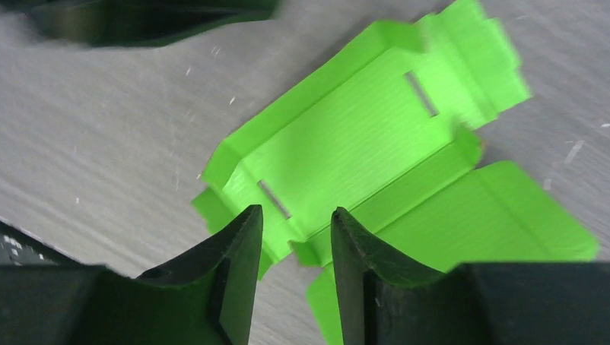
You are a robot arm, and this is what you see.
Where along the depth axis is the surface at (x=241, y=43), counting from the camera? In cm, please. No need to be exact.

21

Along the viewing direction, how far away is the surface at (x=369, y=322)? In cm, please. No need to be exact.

7

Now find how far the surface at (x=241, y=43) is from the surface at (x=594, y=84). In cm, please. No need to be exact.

23

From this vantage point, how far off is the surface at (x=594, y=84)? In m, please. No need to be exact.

0.21

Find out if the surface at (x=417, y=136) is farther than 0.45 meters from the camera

No

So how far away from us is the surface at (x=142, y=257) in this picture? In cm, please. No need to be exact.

25

